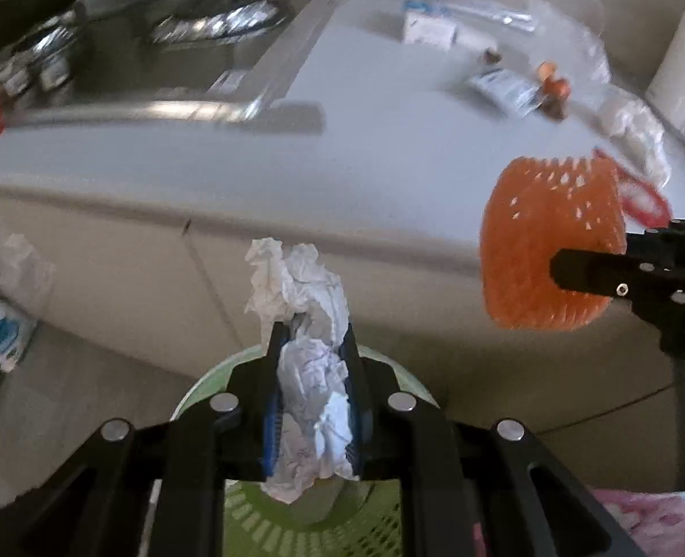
| the point at x=578, y=411 to the point at x=534, y=175 straight line (millimetres) | 461 |
| the point at x=299, y=290 distance from viewpoint (millimetres) | 107 |
| estimated depth of the point at x=572, y=384 (millimetres) | 387 |
| farther one between the point at x=534, y=175 and the point at x=156, y=182 | point at x=156, y=182 |
| further back: the point at x=160, y=366 or the point at x=508, y=93 | point at x=160, y=366 |
| the point at x=578, y=411 camera distance (millimetres) | 409 |
